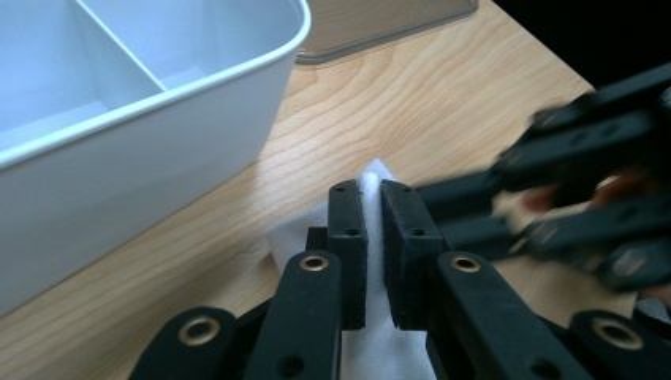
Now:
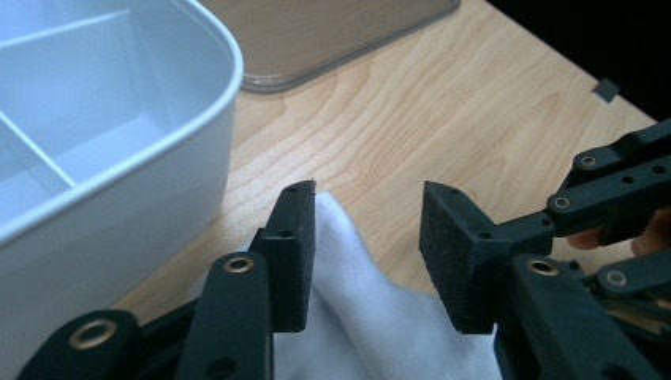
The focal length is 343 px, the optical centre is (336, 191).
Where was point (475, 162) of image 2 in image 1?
[482, 146]
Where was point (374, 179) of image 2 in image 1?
[392, 148]
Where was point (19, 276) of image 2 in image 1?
[143, 148]
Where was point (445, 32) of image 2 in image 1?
[462, 31]
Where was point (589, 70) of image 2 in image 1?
[591, 82]
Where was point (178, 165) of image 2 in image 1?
[257, 87]
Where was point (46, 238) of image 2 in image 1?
[169, 119]
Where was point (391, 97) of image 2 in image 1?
[411, 81]
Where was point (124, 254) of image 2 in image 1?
[197, 162]
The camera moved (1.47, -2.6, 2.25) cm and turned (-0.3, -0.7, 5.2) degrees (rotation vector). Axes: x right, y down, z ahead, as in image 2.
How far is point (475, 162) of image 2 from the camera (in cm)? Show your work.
In image 1: (482, 146)
Lens distortion: small
With the camera's turn undone = (482, 146) rotated by (0.3, 0.7, -5.2) degrees = (482, 131)
Parallax in y = 131 − 162 = -31 px
Pixels from centre = 131 − 191 = -60 px
Depth = (focal length × move down − pixels from centre × move ahead) / parallax = (343 × (-2.6) − (-60) × 2.25) / (-31) = (-891.8 − (-135)) / (-31) = -756.8 / (-31) = 24.4 cm
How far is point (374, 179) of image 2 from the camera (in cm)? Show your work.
In image 1: (392, 148)
Lens distortion: small
With the camera's turn undone = (392, 148) rotated by (0.3, 0.7, -5.2) degrees = (392, 141)
Parallax in y = 141 − 179 = -38 px
Pixels from centre = 141 − 191 = -50 px
Depth = (focal length × move down − pixels from centre × move ahead) / parallax = (343 × (-2.6) − (-50) × 2.25) / (-38) = (-891.8 − (-112.5)) / (-38) = -779.3 / (-38) = 20.5 cm
